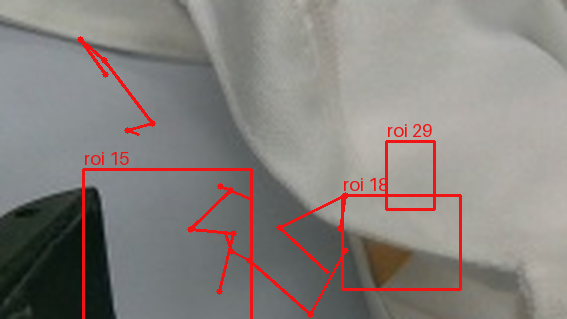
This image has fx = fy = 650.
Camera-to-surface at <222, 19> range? 14.7 centimeters
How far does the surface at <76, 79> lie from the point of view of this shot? 20.3 centimeters
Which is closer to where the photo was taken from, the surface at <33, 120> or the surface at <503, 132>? the surface at <503, 132>
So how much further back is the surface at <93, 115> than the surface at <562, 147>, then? 3.2 centimeters
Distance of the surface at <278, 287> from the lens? 18.3 centimeters
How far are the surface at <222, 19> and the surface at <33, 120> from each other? 7.8 centimeters
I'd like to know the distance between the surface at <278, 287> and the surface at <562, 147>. 8.6 centimeters
